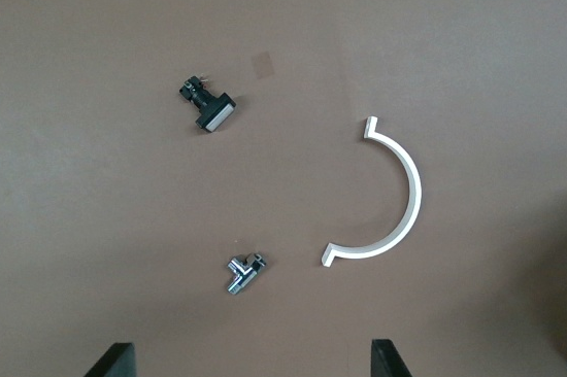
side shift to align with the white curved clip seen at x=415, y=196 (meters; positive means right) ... 0.178
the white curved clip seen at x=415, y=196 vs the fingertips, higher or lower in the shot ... higher
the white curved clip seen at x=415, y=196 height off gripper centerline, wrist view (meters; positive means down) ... -0.037
